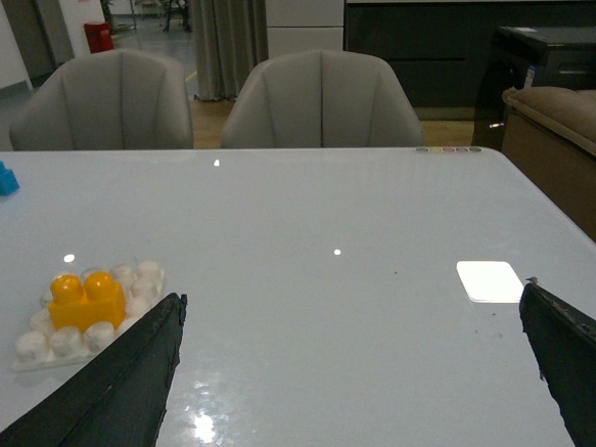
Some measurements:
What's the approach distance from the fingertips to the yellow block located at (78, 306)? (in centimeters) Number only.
21.7
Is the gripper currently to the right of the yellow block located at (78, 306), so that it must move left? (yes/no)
yes
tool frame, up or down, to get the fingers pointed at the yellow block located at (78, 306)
down
